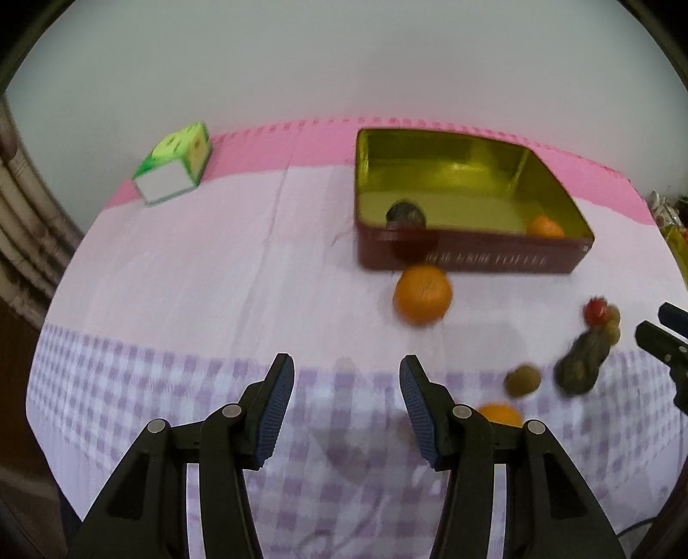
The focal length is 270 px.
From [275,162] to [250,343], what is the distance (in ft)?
0.821

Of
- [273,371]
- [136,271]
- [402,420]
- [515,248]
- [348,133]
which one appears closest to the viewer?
[273,371]

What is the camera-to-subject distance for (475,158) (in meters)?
0.278

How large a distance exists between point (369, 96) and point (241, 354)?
408 mm

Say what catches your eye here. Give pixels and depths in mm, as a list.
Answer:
- green box (174,161): 267 mm

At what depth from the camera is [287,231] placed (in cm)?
24.4

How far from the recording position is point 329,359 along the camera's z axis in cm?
17.7

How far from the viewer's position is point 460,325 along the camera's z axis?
0.601ft

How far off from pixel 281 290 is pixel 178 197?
0.812ft

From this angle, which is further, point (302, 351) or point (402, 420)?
point (302, 351)

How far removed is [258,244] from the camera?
0.780ft

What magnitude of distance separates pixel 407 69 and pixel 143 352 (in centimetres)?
49.5

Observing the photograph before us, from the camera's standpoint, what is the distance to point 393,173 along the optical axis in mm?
287

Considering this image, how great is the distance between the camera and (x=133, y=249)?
259 mm

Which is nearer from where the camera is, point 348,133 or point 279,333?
point 279,333

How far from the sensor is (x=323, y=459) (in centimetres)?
14.0

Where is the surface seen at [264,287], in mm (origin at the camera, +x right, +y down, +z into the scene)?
(-65, -3, 211)

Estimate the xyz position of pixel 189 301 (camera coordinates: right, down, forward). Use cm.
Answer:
(-13.9, 0.8, 21.0)
